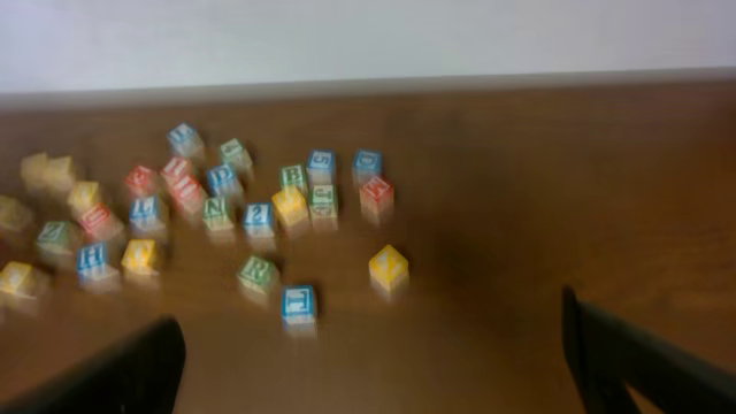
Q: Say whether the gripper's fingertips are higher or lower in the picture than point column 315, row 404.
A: The gripper's fingertips are higher in the picture.
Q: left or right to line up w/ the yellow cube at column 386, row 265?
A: Right, judging by the image.
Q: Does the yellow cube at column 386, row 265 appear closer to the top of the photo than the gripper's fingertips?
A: Yes.
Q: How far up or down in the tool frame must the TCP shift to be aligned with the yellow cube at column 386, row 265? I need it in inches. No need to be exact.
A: The gripper's vertical error to the yellow cube at column 386, row 265, expressed in its own frame, is 6 in down.
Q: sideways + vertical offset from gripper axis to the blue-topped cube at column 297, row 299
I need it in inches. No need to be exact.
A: Aligning the claw with the blue-topped cube at column 297, row 299 in the tool frame takes 3 in to the left and 7 in down.
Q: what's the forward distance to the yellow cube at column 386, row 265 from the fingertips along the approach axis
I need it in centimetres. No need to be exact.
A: About 25 cm.
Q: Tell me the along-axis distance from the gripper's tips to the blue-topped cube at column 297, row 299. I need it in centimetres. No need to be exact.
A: About 22 cm.
